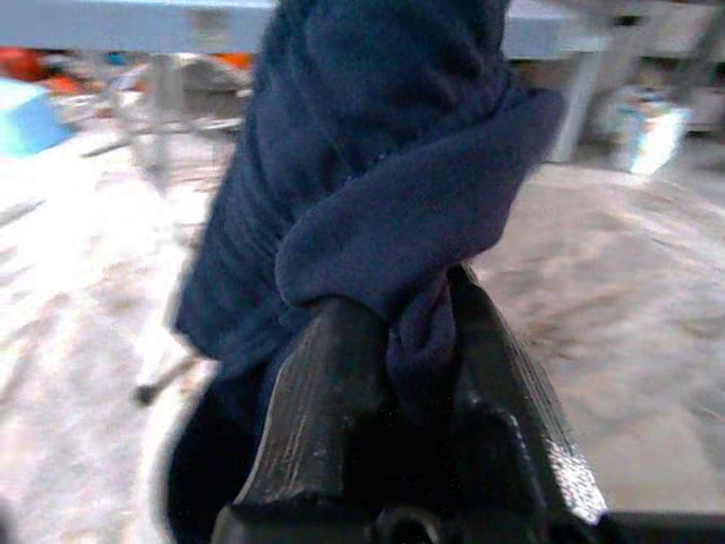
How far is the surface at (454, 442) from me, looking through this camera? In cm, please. 6.1 cm
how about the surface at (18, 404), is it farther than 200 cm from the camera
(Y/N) N
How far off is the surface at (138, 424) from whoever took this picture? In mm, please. 875 mm
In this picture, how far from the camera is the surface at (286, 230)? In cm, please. 10.2 cm
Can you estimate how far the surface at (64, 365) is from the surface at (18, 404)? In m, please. 0.100 m
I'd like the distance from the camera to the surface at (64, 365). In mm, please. 967 mm
